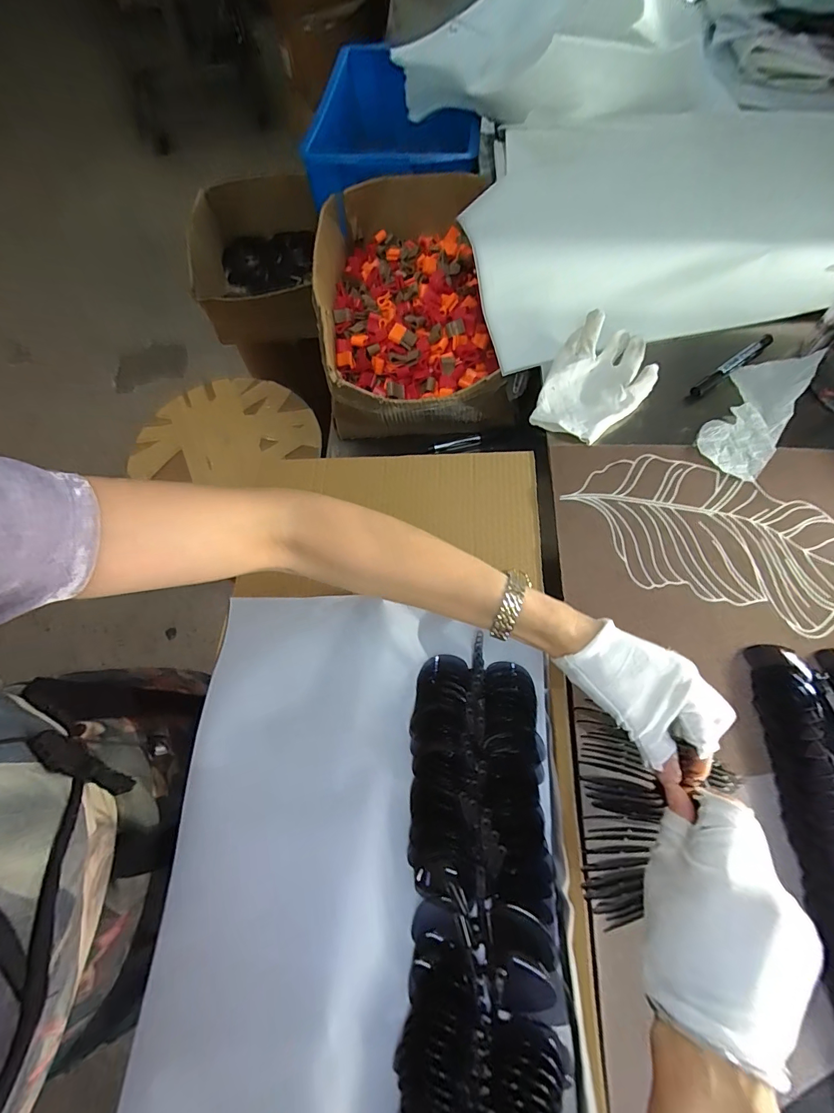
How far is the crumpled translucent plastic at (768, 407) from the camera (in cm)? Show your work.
Opposite edges: (818, 351), (749, 482)
Actual span across the line of sight ~ 16.5 cm
Span in the image = sqrt((818 - 749)**2 + (482 - 351)**2) = 148 px
Focal length ~ 420 px
Distance from the camera = focal length * actual span / span in the image = 420 * 16.5 / 148 = 46.8 cm
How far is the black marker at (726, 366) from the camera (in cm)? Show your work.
Opposite edges: (687, 398), (773, 337)
Actual span across the line of sight ~ 12.5 cm
Span in the image = sqrt((773 - 687)**2 + (398 - 337)**2) = 105 px
Distance from the camera = focal length * actual span / span in the image = 420 * 12.5 / 105 = 50.0 cm
